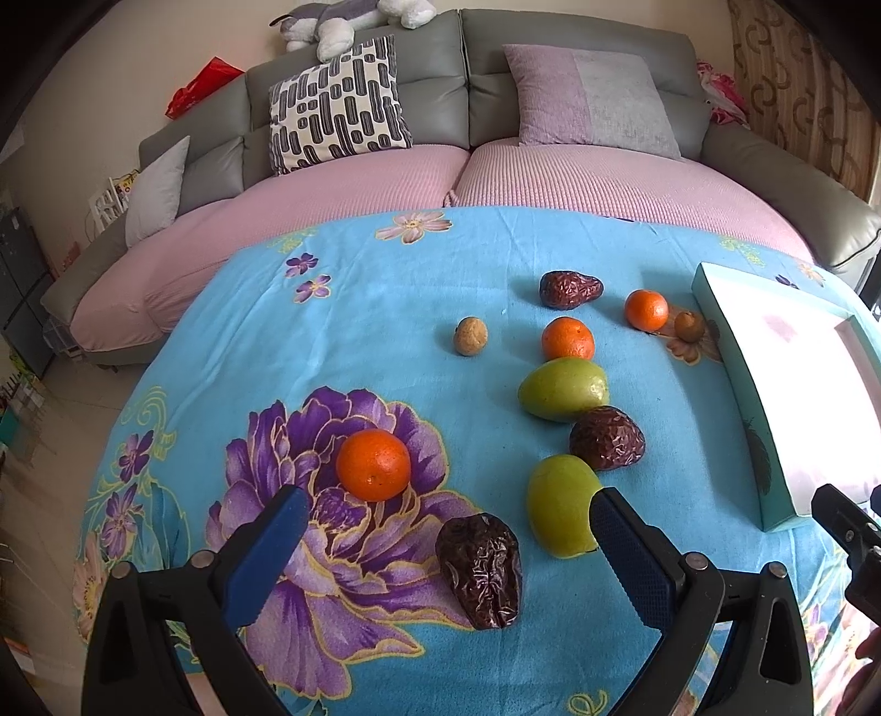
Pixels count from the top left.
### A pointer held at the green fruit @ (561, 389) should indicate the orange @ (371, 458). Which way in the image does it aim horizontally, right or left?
left

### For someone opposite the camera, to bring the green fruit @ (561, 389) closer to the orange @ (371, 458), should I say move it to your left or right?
right

